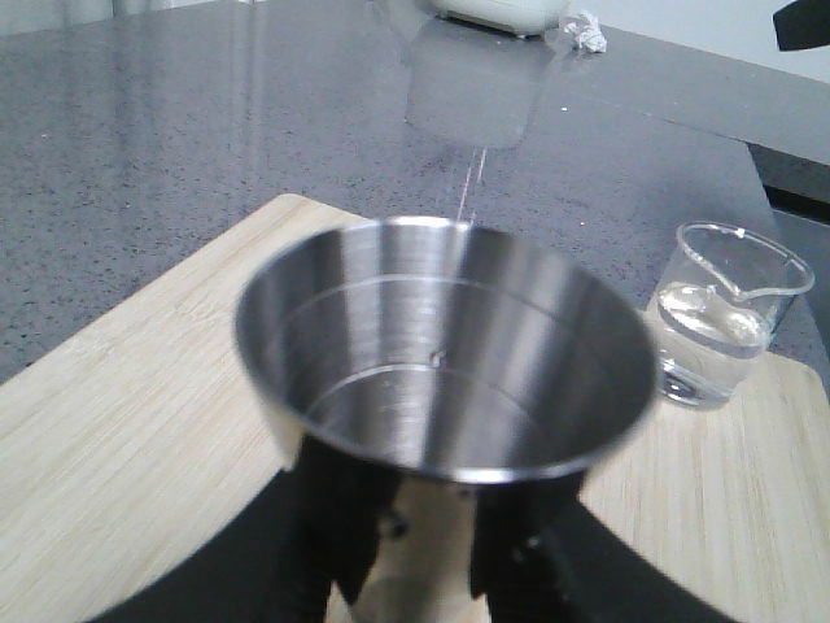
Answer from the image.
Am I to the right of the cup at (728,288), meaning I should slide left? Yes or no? No.
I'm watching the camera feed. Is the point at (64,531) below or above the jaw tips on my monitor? Below.
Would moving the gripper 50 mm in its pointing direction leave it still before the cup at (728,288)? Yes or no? Yes.
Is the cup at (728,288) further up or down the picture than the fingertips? Up.
